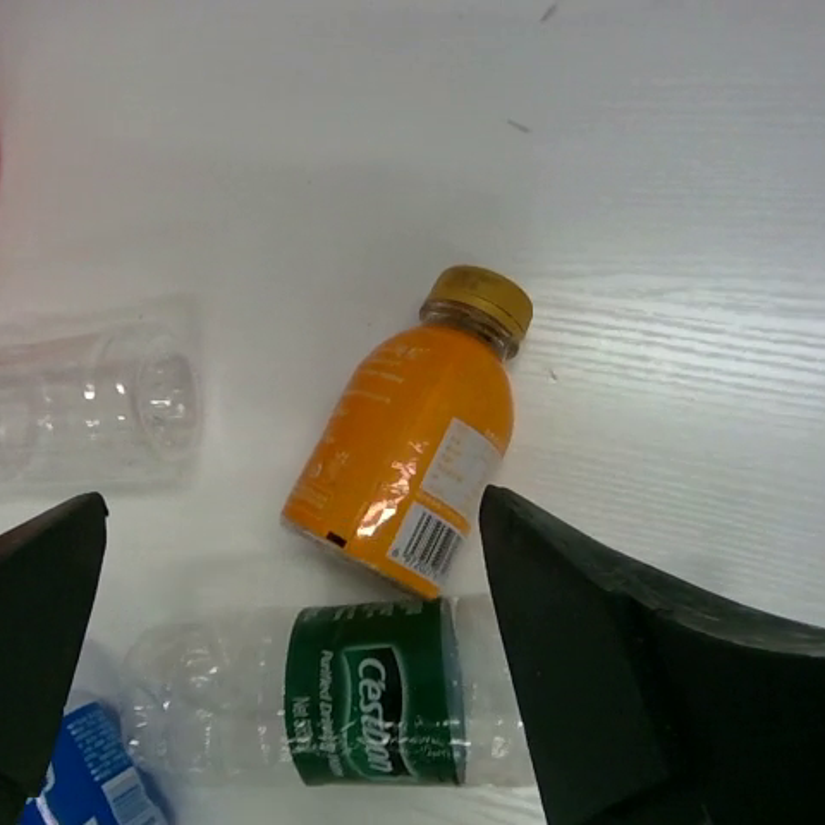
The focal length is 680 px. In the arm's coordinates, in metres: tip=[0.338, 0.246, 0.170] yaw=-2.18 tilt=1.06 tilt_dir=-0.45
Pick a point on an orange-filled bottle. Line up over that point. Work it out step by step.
Orange-filled bottle: pixel (406, 456)
Going straight down, the gripper lands at: (365, 511)
Gap right in the picture ~ 0.013 m
Gap up in the picture ~ 0.018 m
Picture right, in the arm's axes = (cos(yaw), sin(yaw)) = (cos(-2.18), sin(-2.18)) = (-0.572, -0.820)
Picture up, in the arm's axes = (-sin(yaw), cos(yaw)) = (0.820, -0.572)
Move = gap right * picture right + gap up * picture up = 0.013 * (-0.572, -0.820) + 0.018 * (0.820, -0.572) = (0.007, -0.021) m
Goal = tip + move = (0.338, 0.246) + (0.007, -0.021) = (0.345, 0.225) m
Distance to move = sqrt(0.007**2 + (-0.021)**2) = 0.022 m
Lined up to begin with (within 0.02 m)? 0.022 >= 0.02, so no
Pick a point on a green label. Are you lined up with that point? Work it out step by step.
Green label: pixel (372, 671)
Going straight down, the gripper lands at: (365, 511)
Gap right in the picture ~ -0.002 m
Gap up in the picture ~ -0.051 m
Picture right, in the arm's axes = (cos(yaw), sin(yaw)) = (cos(-2.18), sin(-2.18)) = (-0.572, -0.820)
Picture up, in the arm's axes = (-sin(yaw), cos(yaw)) = (0.820, -0.572)
Move = gap right * picture right + gap up * picture up = -0.002 * (-0.572, -0.820) + (-0.051) * (0.820, -0.572) = (-0.041, 0.031) m
Goal = tip + move = (0.338, 0.246) + (-0.041, 0.031) = (0.297, 0.277) m
Distance to move = sqrt((-0.041)**2 + 0.031**2) = 0.051 m
Lined up (within 0.02 m)? 0.051 >= 0.02, so no
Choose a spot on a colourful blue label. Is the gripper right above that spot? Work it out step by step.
Colourful blue label: pixel (97, 786)
Going straight down, the gripper lands at: (365, 511)
Gap right in the picture ~ -0.118 m
Gap up in the picture ~ -0.105 m
Picture right, in the arm's axes = (cos(yaw), sin(yaw)) = (cos(-2.18), sin(-2.18)) = (-0.572, -0.820)
Picture up, in the arm's axes = (-sin(yaw), cos(yaw)) = (0.820, -0.572)
Move = gap right * picture right + gap up * picture up = -0.118 * (-0.572, -0.820) + (-0.105) * (0.820, -0.572) = (-0.019, 0.157) m
Goal = tip + move = (0.338, 0.246) + (-0.019, 0.157) = (0.319, 0.403) m
Distance to move = sqrt((-0.019)**2 + 0.157**2) = 0.158 m
Lined up (within 0.02 m)? 0.158 >= 0.02, so no
